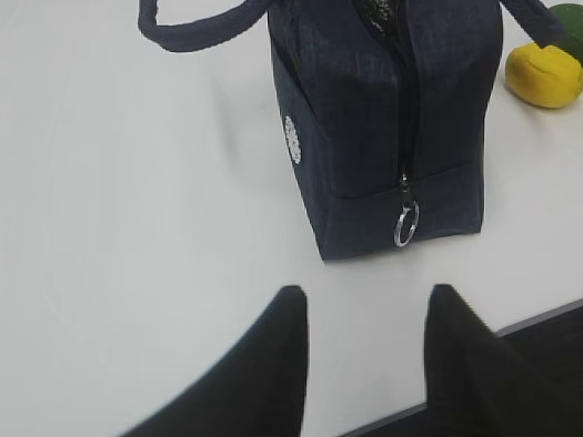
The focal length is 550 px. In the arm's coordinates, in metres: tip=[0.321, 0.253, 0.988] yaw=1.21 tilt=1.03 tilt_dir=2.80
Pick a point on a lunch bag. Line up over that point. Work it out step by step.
Lunch bag: pixel (385, 29)
Going straight down, the gripper lands: below the image
Offset right in the image ≈ 0.010 m
Offset up in the image ≈ 0.160 m
Image right, in the arm's axes = (cos(yaw), sin(yaw)) = (cos(1.21), sin(1.21)) = (0.353, 0.936)
Image up, in the arm's axes = (-sin(yaw), cos(yaw)) = (-0.936, 0.353)
Move = offset right * image right + offset up * image up = 0.010 * (0.353, 0.936) + 0.160 * (-0.936, 0.353) = (-0.146, 0.066) m
Target = tip + move = (0.321, 0.253) + (-0.146, 0.066) = (0.175, 0.319) m
Distance to move = sqrt((-0.146)^2 + 0.066^2) = 0.160 m
Lined up to begin with (within 0.02 m)? 0.160 >= 0.02, so no
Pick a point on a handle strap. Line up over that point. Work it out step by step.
Handle strap: pixel (213, 31)
Going straight down, the gripper lands: below the image
Offset right in the image ≈ -0.072 m
Offset up in the image ≈ 0.168 m
Image right, in the arm's axes = (cos(yaw), sin(yaw)) = (cos(1.21), sin(1.21)) = (0.353, 0.936)
Image up, in the arm's axes = (-sin(yaw), cos(yaw)) = (-0.936, 0.353)
Move = offset right * image right + offset up * image up = -0.072 * (0.353, 0.936) + 0.168 * (-0.936, 0.353) = (-0.183, -0.008) m
Target = tip + move = (0.321, 0.253) + (-0.183, -0.008) = (0.138, 0.245) m
Distance to move = sqrt((-0.183)^2 + (-0.008)^2) = 0.183 m
Lined up to begin with (within 0.02 m)? 0.183 >= 0.02, so no
